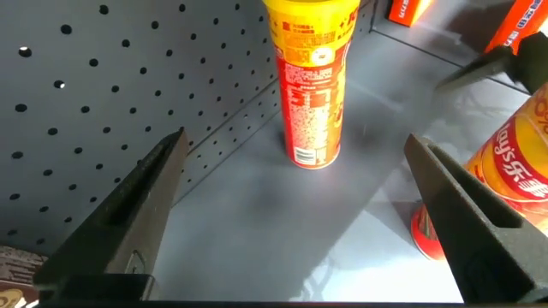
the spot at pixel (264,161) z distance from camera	0.344 m.
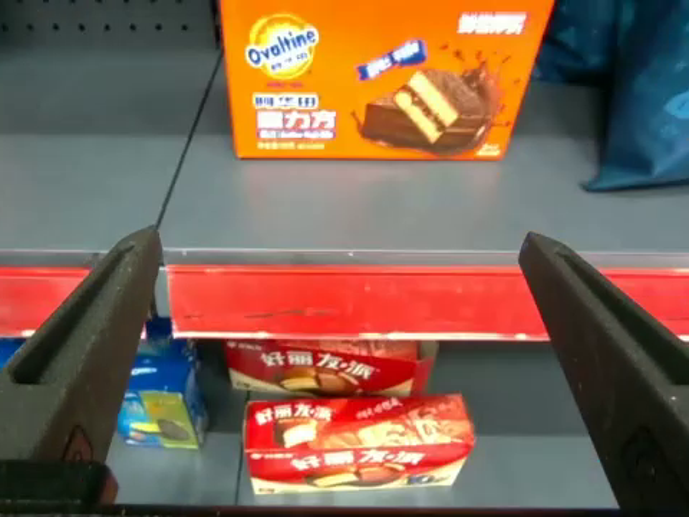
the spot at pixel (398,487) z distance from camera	0.549 m.
